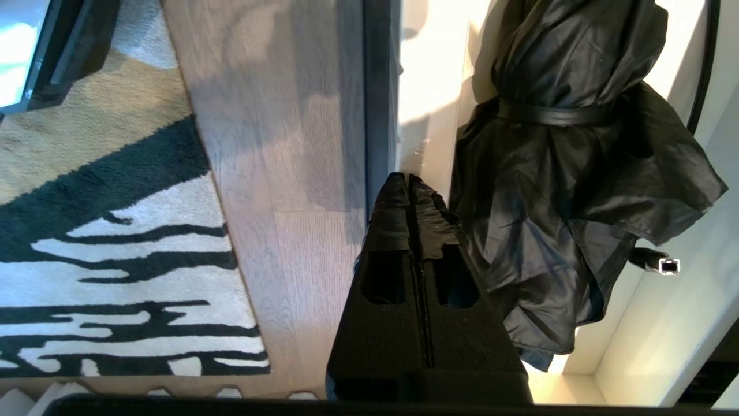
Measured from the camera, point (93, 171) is 577 mm away.
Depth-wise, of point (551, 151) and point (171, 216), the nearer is point (551, 151).
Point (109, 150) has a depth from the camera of 559 mm.
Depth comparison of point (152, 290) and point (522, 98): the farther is point (152, 290).
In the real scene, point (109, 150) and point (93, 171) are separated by 50 mm, point to point.
